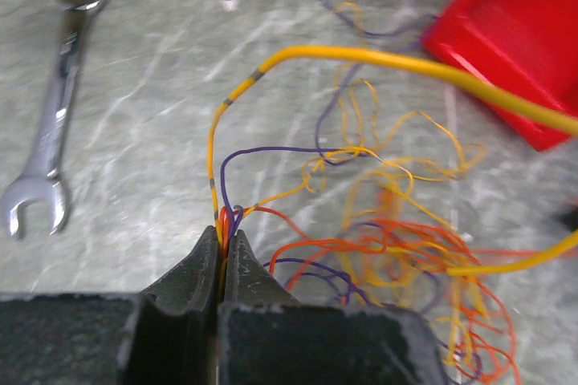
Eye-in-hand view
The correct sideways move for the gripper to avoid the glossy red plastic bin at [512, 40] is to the left.
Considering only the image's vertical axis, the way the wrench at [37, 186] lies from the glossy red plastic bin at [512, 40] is down.
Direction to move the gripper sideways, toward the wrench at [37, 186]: left.
